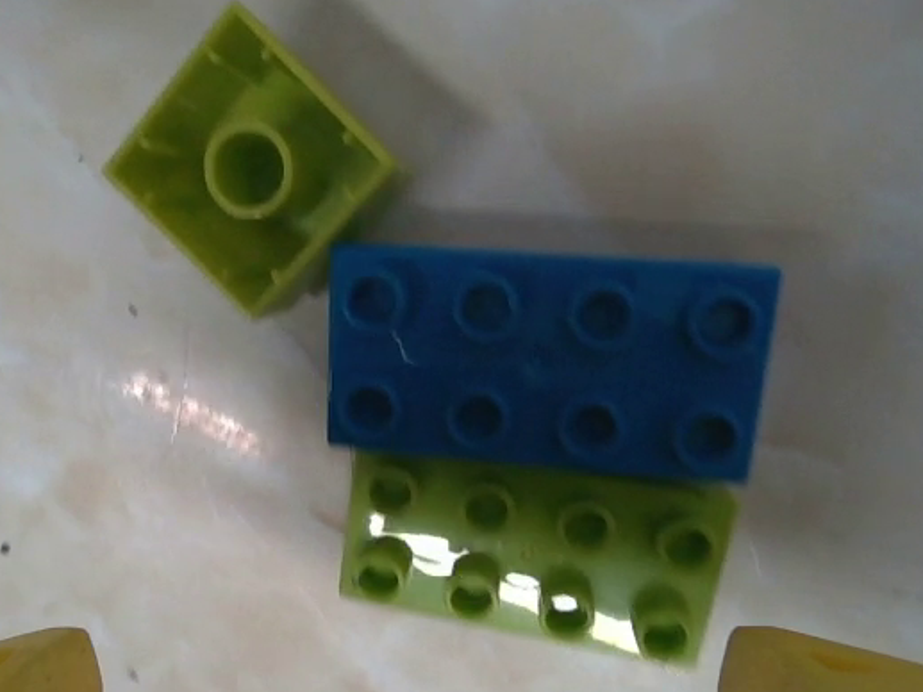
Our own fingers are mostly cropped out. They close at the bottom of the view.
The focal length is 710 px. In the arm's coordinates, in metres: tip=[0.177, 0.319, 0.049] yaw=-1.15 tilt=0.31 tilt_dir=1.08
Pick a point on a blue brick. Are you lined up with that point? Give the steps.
Blue brick: pixel (552, 364)
Where the gripper would land: (439, 573)
Error right in the picture ≈ 0.017 m
Error up in the picture ≈ 0.037 m
Picture right, in the arm's axes = (cos(yaw), sin(yaw)) = (cos(-1.15), sin(-1.15)) = (0.408, -0.913)
Picture up, in the arm's axes = (-sin(yaw), cos(yaw)) = (0.913, 0.408)
Move = error right × picture right + error up × picture up = 0.017 × (0.408, -0.913) + 0.037 × (0.913, 0.408) = (0.041, 0.000) m
New position = tip + move = (0.177, 0.319) + (0.041, 0.000) = (0.218, 0.319) m
Length of the move = √(0.041² + 0.000²) = 0.041 m
Lined up (within 0.02 m)? 0.041 ≥ 0.02, so no
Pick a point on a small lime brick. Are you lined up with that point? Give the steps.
Small lime brick: pixel (249, 177)
Where the gripper would land: (439, 573)
Error right in the picture ≈ -0.029 m
Error up in the picture ≈ 0.065 m
Picture right, in the arm's axes = (cos(yaw), sin(yaw)) = (cos(-1.15), sin(-1.15)) = (0.408, -0.913)
Picture up, in the arm's axes = (-sin(yaw), cos(yaw)) = (0.913, 0.408)
Move = error right × picture right + error up × picture up = -0.029 × (0.408, -0.913) + 0.065 × (0.913, 0.408) = (0.048, 0.053) m
New position = tip + move = (0.177, 0.319) + (0.048, 0.053) = (0.225, 0.372) m
Length of the move = √(0.048² + 0.053²) = 0.072 m
Lined up (within 0.02 m)? 0.072 ≥ 0.02, so no
